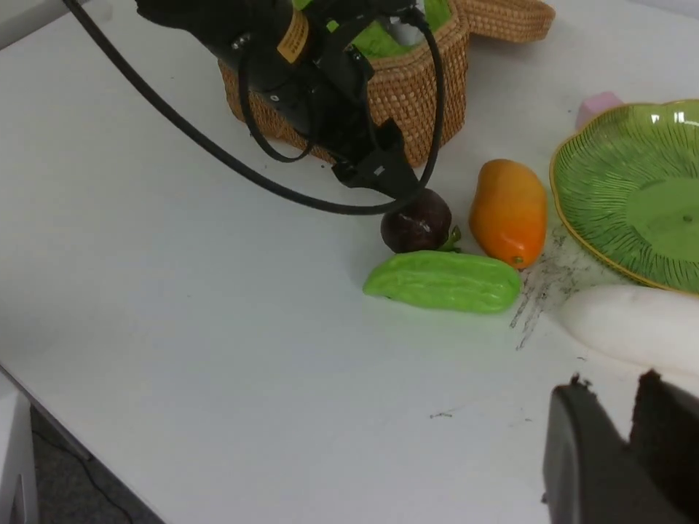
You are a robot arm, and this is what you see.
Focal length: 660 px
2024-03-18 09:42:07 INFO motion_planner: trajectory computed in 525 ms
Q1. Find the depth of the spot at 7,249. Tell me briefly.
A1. Looks like 66.9 centimetres.

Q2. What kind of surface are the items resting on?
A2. A plain white tabletop

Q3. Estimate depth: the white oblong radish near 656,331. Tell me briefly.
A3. Maybe 48.1 centimetres.

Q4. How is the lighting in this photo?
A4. Even and fairly soft

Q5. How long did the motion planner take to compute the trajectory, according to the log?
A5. The trajectory was computed in 525 ms.

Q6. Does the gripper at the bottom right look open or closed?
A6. Nearly closed, with a narrow gap

